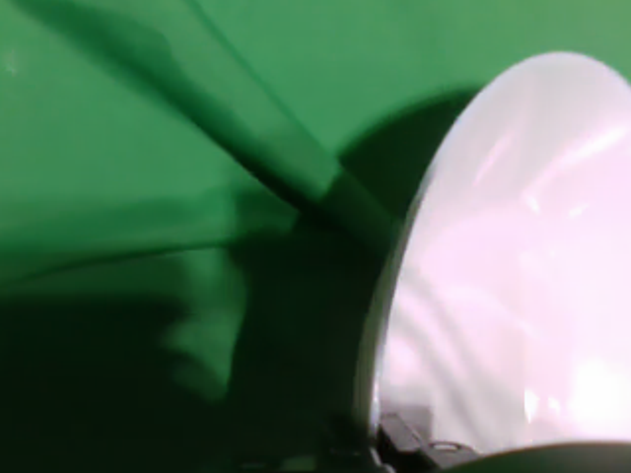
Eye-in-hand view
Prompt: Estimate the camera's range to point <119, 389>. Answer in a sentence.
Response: The estimated depth of point <119, 389> from the camera is 27.4 cm.

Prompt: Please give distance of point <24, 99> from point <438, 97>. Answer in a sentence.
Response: The estimated distance from point <438, 97> to point <24, 99> is 13.6 cm.

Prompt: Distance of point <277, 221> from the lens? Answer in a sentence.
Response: Relative to the camera, point <277, 221> sits at a depth of 28.7 cm.

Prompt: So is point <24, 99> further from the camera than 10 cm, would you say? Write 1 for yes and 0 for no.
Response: 1

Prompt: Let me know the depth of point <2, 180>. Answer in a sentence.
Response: The distance from the camera to point <2, 180> is 25.3 cm.

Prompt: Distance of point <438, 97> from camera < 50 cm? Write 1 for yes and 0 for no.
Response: 1

